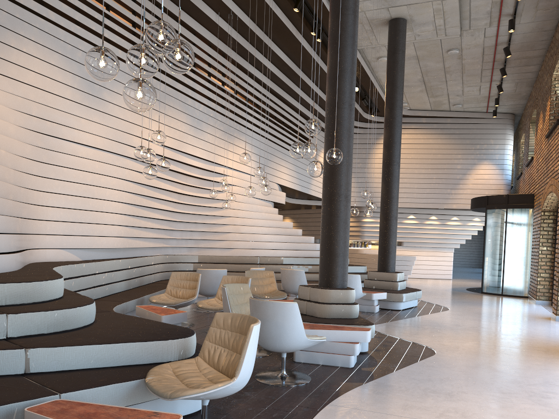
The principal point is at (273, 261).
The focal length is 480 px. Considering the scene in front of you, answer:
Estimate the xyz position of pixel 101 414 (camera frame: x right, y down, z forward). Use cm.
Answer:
(-88, 78, 246)

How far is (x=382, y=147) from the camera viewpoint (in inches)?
703

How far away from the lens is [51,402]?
8.52ft

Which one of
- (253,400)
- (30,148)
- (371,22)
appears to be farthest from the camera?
(371,22)

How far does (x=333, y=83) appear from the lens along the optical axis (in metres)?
6.05

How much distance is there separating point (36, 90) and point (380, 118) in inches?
541

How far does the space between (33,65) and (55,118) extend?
65 centimetres

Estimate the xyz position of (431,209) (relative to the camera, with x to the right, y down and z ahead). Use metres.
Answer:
(5.97, -1.98, 18.24)

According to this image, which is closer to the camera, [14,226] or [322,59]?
[14,226]

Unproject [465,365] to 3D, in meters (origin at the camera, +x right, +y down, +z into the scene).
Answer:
(2.09, 1.13, 5.24)

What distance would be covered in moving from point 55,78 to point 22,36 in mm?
599

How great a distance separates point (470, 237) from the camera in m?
18.9

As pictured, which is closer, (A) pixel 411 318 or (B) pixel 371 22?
(A) pixel 411 318

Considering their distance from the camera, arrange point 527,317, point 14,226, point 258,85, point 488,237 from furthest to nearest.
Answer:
point 488,237, point 258,85, point 527,317, point 14,226

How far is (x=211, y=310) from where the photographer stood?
6.35 m

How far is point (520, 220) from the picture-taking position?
1288 cm

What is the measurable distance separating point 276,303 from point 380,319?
457 centimetres

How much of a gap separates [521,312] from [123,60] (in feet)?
29.0

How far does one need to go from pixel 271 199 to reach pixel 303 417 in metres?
9.68

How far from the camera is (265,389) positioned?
13.6 feet

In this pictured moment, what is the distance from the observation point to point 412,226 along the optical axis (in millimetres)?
18642

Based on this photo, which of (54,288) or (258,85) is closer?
(54,288)

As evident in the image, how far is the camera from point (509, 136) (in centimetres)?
1721
